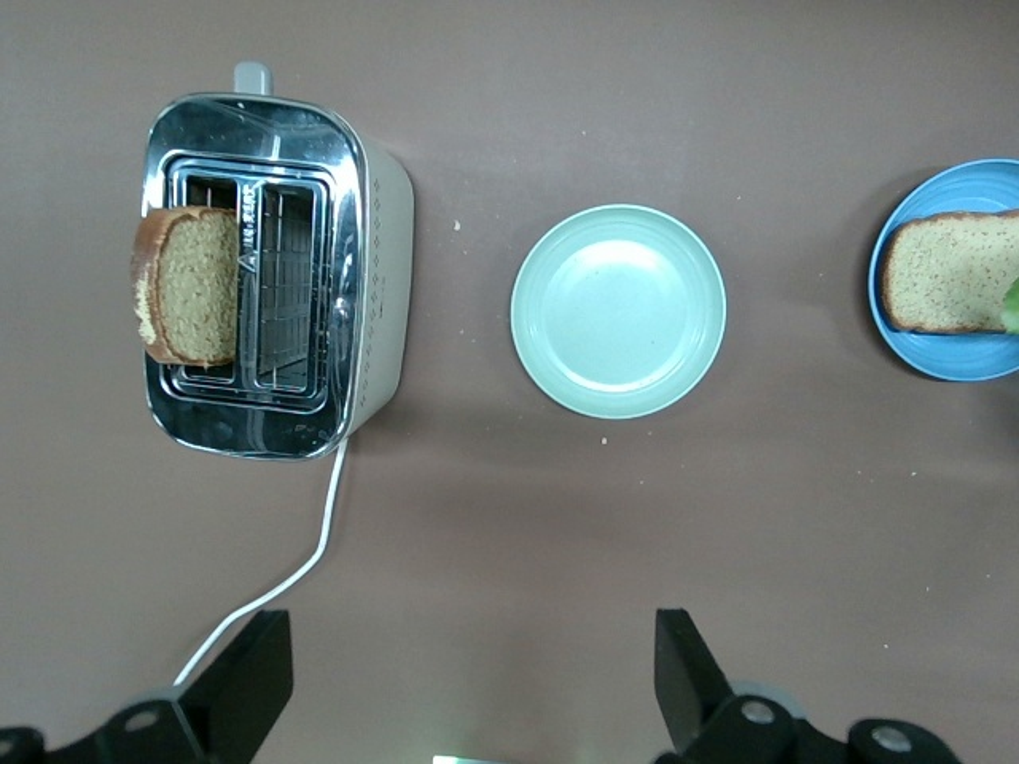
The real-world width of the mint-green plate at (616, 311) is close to 198 mm.
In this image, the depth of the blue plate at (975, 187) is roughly 550 mm.
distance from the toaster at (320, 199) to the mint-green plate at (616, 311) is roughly 293 mm
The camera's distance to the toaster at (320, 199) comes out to 408 mm.
